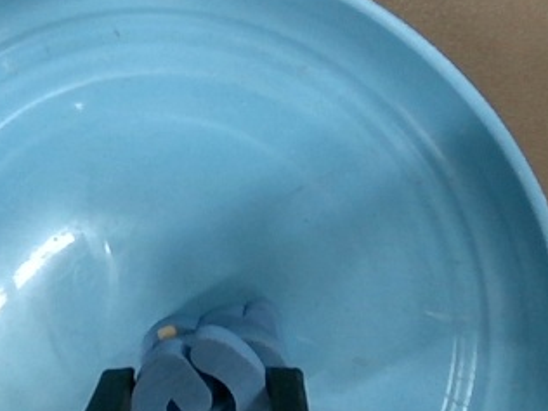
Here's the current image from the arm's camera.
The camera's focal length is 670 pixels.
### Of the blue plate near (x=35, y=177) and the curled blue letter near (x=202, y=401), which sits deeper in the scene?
The blue plate.

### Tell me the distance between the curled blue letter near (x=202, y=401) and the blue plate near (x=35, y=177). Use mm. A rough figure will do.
73 mm.

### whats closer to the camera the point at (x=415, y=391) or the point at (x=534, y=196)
The point at (x=534, y=196).

